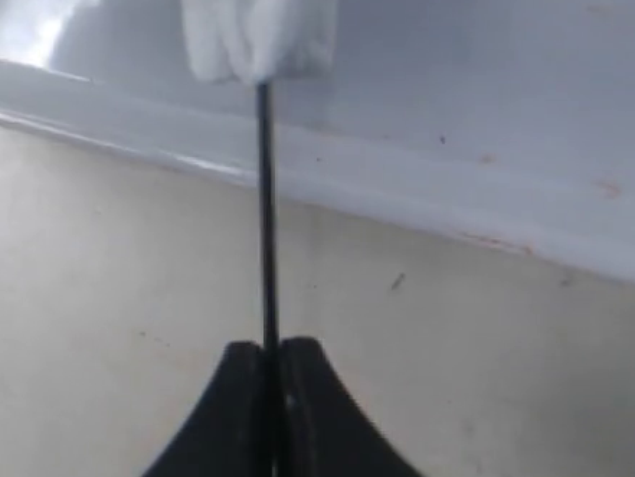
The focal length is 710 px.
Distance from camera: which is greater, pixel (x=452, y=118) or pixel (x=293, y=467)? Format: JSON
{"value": "pixel (x=452, y=118)"}

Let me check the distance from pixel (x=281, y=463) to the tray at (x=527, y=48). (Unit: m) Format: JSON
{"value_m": 0.118}

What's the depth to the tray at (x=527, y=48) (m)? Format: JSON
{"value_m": 0.174}

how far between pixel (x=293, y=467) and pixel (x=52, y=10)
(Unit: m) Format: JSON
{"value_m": 0.182}

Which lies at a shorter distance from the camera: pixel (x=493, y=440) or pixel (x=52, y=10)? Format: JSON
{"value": "pixel (x=493, y=440)"}

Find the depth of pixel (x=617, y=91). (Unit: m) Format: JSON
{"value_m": 0.169}

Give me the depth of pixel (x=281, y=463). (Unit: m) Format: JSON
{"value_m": 0.106}

